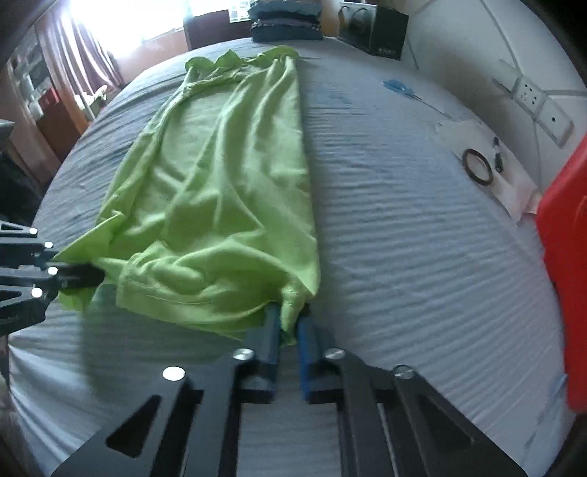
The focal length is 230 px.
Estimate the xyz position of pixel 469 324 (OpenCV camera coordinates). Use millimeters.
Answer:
(130, 55, 120)

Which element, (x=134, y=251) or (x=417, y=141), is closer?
(x=134, y=251)

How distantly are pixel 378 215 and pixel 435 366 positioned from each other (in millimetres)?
116

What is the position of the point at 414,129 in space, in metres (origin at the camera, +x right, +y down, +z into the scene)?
(0.156, -0.150, 0.226)

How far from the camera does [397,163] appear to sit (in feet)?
0.624

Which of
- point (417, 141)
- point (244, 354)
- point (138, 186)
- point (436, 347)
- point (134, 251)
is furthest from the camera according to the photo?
point (417, 141)

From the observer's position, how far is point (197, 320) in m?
0.117

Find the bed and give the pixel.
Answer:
[421, 239]

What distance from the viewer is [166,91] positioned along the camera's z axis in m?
0.296

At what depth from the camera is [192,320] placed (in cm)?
11.8

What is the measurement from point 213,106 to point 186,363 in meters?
0.297

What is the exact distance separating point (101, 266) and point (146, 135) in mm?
181

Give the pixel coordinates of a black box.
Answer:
[378, 31]

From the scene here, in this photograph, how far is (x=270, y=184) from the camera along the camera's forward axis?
0.167 metres

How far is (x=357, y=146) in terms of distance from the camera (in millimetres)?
200

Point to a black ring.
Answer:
[477,165]

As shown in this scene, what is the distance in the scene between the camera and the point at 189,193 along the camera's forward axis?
0.166 meters

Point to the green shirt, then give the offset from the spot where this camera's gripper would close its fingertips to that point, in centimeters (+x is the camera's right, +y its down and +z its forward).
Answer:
(219, 176), offset (-5.8, -9.4, 4.0)

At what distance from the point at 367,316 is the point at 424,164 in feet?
0.556

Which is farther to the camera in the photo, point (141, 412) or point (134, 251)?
point (134, 251)

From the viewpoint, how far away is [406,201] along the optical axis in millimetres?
169
